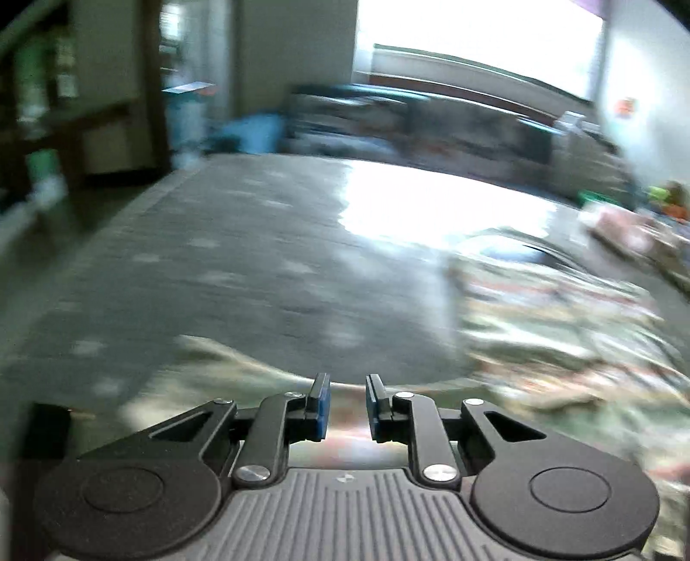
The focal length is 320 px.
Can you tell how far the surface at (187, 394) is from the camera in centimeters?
19.6 cm.

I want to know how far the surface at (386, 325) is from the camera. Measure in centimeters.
24.9 cm.

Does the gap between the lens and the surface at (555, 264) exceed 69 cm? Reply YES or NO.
NO.

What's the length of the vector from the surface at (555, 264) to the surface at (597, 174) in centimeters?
182.2 cm.

